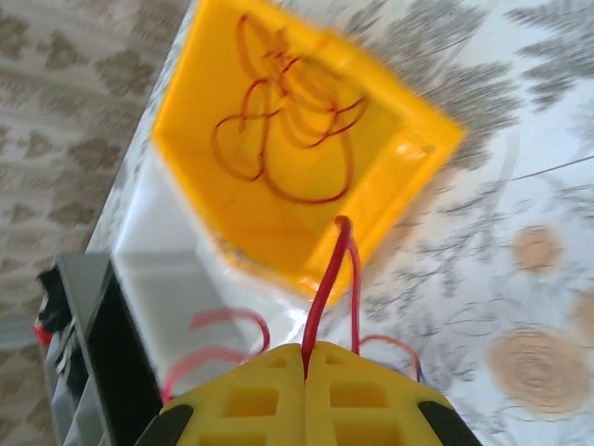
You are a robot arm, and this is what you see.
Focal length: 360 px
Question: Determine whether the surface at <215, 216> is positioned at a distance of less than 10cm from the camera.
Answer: no

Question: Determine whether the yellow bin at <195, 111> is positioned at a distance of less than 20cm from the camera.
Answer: no

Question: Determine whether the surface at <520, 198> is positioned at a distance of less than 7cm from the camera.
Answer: no

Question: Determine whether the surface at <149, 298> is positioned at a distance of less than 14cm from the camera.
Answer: no

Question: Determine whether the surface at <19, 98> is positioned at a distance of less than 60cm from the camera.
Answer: yes

